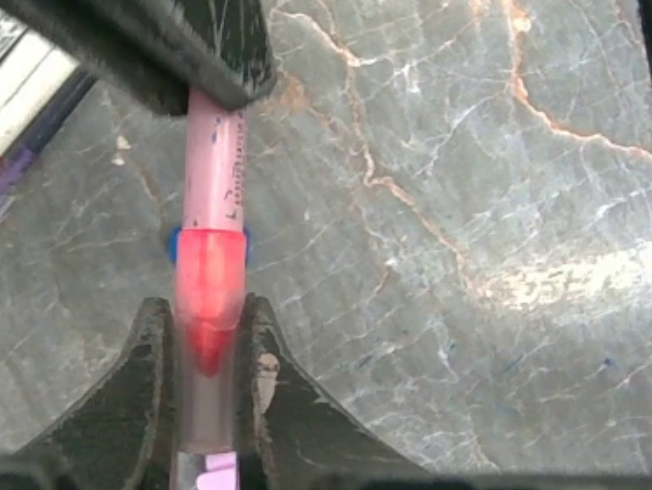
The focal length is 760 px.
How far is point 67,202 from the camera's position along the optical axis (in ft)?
1.020

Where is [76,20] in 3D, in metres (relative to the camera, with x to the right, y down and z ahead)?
(-0.036, -0.033, 0.105)

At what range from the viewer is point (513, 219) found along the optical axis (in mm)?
311

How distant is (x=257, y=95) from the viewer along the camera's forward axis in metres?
0.131

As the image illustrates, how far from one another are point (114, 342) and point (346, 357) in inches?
3.89

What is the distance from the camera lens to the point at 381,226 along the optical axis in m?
0.311

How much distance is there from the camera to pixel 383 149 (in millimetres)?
308

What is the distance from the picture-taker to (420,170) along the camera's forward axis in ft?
1.013

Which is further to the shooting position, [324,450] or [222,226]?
[222,226]

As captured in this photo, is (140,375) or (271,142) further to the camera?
(271,142)

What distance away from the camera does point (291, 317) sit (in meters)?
0.316

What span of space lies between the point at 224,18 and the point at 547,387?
24.2 centimetres

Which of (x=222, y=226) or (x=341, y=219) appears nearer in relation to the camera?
(x=222, y=226)

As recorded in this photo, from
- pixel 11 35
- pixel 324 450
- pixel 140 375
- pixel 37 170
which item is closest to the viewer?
pixel 324 450

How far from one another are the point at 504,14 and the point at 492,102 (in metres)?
0.034

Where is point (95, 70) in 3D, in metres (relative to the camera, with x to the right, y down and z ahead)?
(-0.037, -0.028, 0.116)

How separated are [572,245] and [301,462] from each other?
0.257 metres

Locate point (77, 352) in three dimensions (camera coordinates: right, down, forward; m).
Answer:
(-0.108, 0.047, 0.318)

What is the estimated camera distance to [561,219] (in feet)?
1.020

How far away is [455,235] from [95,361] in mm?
160

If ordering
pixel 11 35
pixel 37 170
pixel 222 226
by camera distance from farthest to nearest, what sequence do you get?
pixel 37 170, pixel 11 35, pixel 222 226

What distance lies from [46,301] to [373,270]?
140 mm

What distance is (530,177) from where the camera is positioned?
0.309 meters
